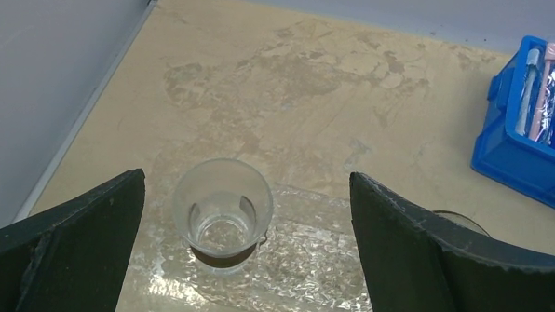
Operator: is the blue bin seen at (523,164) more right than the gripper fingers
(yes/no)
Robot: yes
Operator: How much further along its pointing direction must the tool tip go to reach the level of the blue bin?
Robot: Looks like 158 mm.
